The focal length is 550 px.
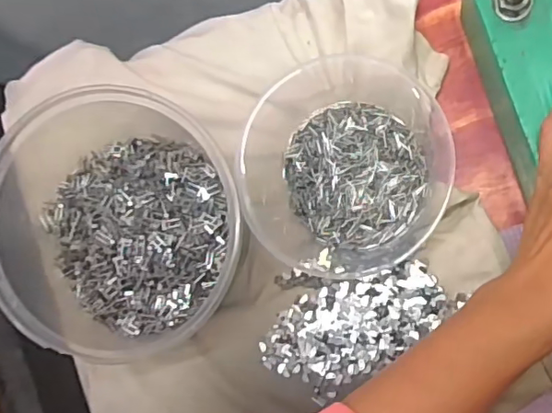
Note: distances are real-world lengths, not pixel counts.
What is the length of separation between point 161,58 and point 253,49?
0.064m

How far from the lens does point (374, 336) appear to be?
32.7cm

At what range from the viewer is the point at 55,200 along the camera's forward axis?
35.4 cm

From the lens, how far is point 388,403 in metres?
0.241

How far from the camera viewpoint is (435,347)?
239 mm

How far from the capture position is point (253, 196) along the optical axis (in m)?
0.363

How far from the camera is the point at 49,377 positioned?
17.85 inches

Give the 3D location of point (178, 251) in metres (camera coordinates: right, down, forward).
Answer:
(-0.050, 0.026, 0.318)

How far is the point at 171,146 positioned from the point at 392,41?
5.72 inches

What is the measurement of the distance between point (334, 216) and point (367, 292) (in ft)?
0.166

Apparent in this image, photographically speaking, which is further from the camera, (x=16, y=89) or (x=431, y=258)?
(x=16, y=89)

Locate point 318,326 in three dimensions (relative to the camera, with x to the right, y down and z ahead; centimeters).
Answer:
(2.8, 7.5, 33.8)

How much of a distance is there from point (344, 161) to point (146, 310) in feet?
0.465

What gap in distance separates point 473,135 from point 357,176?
0.083 m

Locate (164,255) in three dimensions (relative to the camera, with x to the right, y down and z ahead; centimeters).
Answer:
(-5.7, 2.8, 31.7)

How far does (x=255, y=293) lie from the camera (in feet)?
1.195

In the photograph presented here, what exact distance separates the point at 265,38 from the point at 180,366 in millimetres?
217

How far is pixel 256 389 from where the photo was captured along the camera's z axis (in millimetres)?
345

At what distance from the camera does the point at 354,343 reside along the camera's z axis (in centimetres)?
33.2

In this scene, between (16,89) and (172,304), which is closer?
(172,304)
